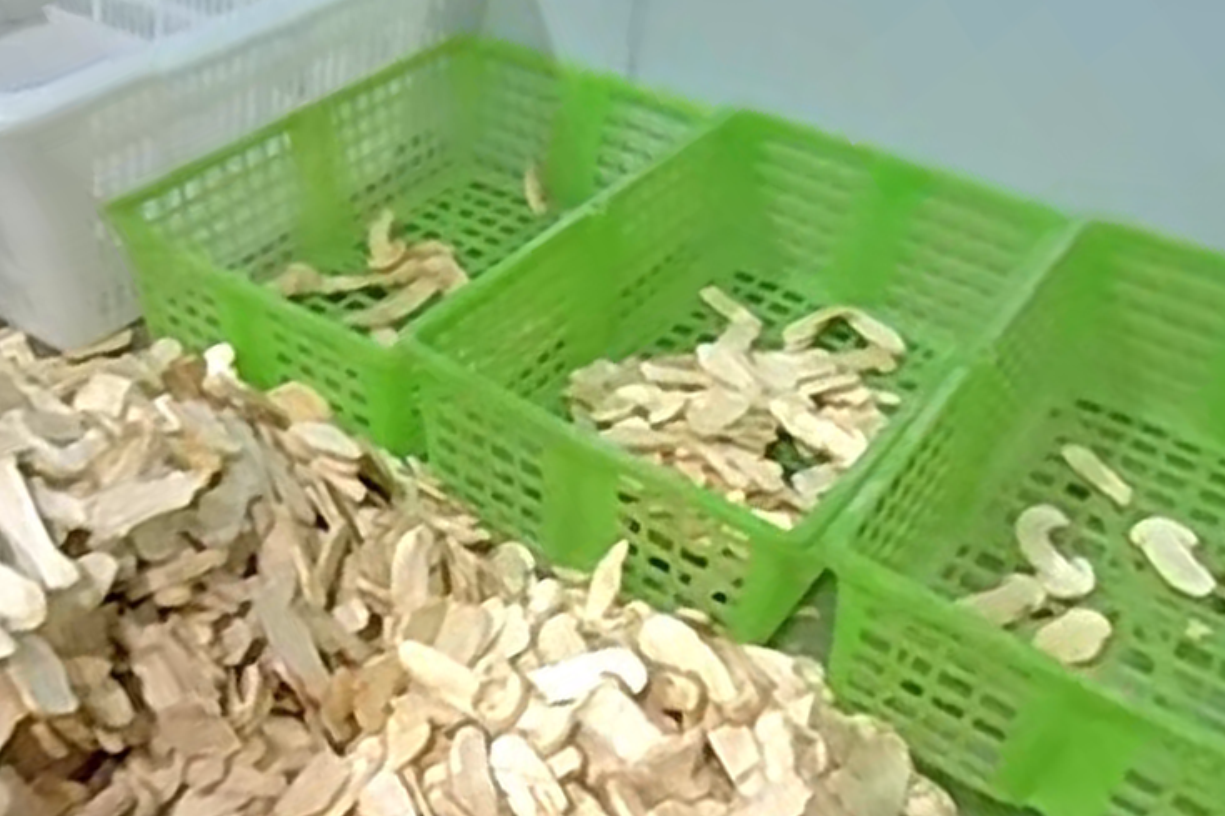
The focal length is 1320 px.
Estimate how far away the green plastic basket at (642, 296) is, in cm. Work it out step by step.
Opposite edges: (841, 143), (544, 558)
True size ≈ 27.3 cm
Apparent size = √((841 - 544)² + (558 - 143)²) = 510 px
Distance = focal length · true size / apparent size = 1320 · 27.3 / 510 = 70.7 cm
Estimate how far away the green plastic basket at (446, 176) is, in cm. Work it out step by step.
Opposite edges: (112, 223), (706, 110)
True size ≈ 37.6 cm
Apparent size = √((706 - 112)² + (223 - 110)²) = 605 px
Distance = focal length · true size / apparent size = 1320 · 37.6 / 605 = 82.0 cm
